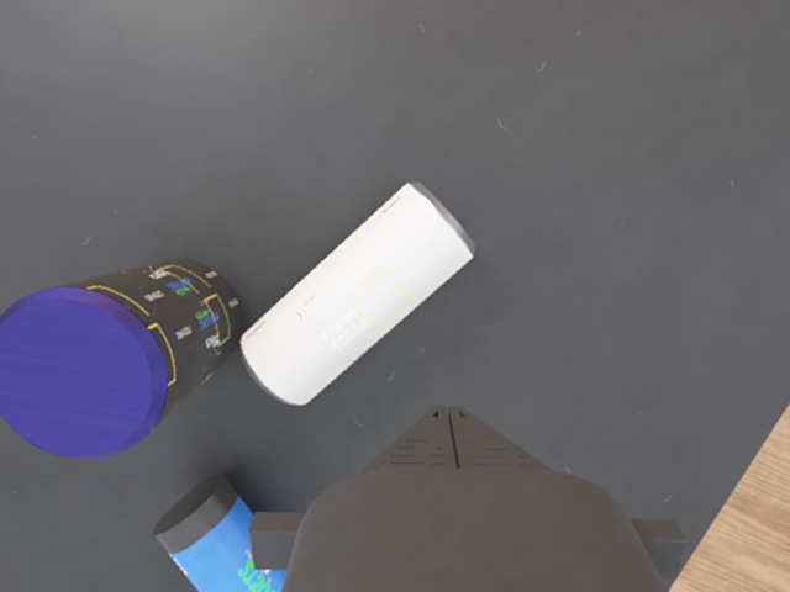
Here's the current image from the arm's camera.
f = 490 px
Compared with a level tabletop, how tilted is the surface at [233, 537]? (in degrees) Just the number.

54

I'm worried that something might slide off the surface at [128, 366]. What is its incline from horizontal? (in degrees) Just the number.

0

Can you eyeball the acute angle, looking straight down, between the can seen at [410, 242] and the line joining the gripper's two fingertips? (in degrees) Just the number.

42

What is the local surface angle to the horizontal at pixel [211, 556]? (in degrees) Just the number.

18

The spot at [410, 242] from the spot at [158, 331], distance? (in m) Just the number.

0.120

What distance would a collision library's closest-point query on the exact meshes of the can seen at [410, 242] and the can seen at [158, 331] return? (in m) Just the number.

0.007

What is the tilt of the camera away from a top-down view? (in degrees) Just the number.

10

